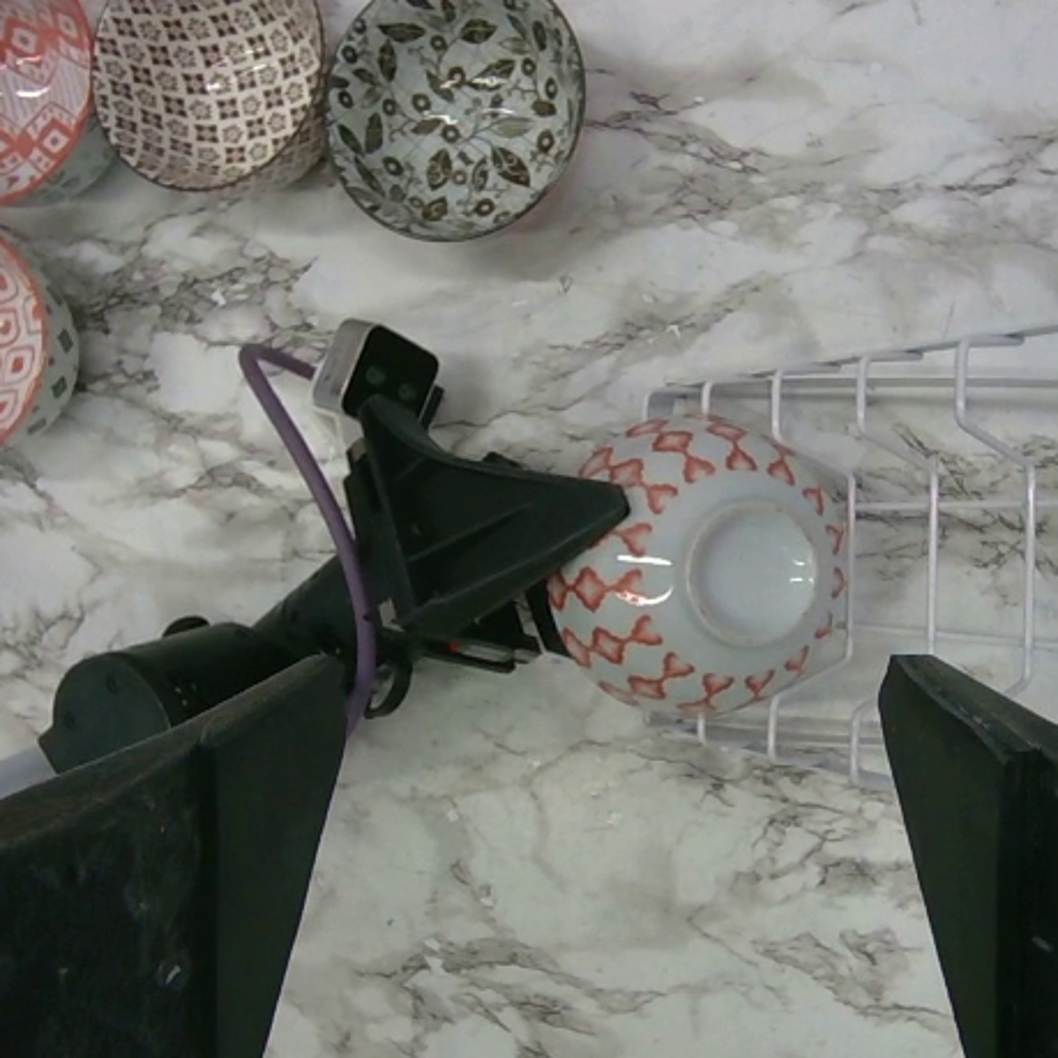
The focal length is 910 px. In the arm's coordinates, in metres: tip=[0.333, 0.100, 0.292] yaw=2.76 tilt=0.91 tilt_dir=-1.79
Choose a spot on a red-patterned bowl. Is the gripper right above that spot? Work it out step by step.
Red-patterned bowl: pixel (704, 605)
Where the gripper would land: (713, 618)
Offset right in the image ≈ -0.003 m
Offset up in the image ≈ 0.004 m
Image right, in the arm's axes = (cos(yaw), sin(yaw)) = (cos(2.76), sin(2.76)) = (-0.928, 0.372)
Image up, in the arm's axes = (-sin(yaw), cos(yaw)) = (-0.372, -0.928)
Move = offset right × image right + offset up × image up = -0.003 × (-0.928, 0.372) + 0.004 × (-0.372, -0.928) = (0.001, -0.005) m
Goal = tip + move = (0.333, 0.100) + (0.001, -0.005) = (0.334, 0.095) m
Length of the move = √(0.001² + (-0.005)²) = 0.005 m
Lined up (within 0.02 m)? 0.005 < 0.02, so yes
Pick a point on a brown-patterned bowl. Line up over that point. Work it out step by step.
Brown-patterned bowl: pixel (206, 86)
Where the gripper would land: (713, 618)
Offset right in the image ≈ -0.261 m
Offset up in the image ≈ 0.254 m
Image right, in the arm's axes = (cos(yaw), sin(yaw)) = (cos(2.76), sin(2.76)) = (-0.928, 0.372)
Image up, in the arm's axes = (-sin(yaw), cos(yaw)) = (-0.372, -0.928)
Move = offset right × image right + offset up × image up = -0.261 × (-0.928, 0.372) + 0.254 × (-0.372, -0.928) = (0.148, -0.333) m
Goal = tip + move = (0.333, 0.100) + (0.148, -0.333) = (0.481, -0.233) m
Length of the move = √(0.148² + (-0.333)²) = 0.364 m
Lined up before the move (within 0.02 m)? 0.364 ≥ 0.02, so no
